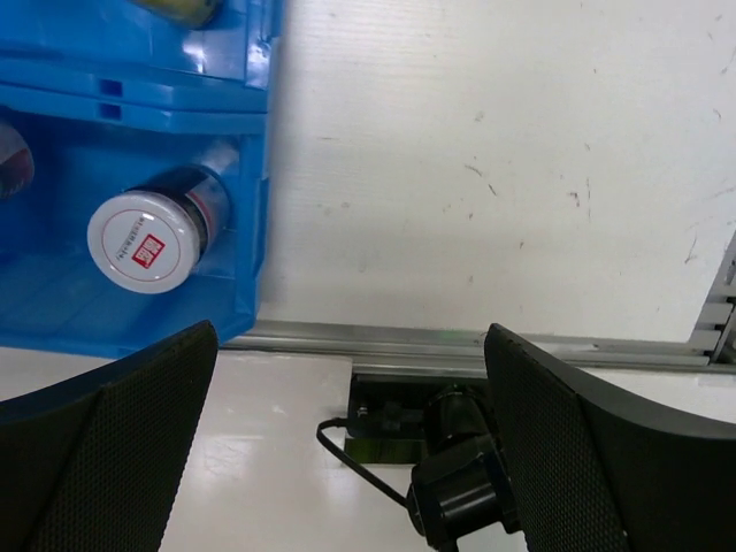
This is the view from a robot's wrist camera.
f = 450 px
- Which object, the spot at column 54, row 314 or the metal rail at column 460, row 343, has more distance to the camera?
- That's the metal rail at column 460, row 343.
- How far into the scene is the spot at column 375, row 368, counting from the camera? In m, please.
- I'd estimate 0.418 m.
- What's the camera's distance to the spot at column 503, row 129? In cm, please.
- 33.6 cm.
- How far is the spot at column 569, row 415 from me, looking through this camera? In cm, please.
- Its depth is about 8.6 cm.
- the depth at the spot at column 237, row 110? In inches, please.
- Somewhere near 10.0 in.
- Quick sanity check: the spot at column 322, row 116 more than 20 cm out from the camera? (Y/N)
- Y
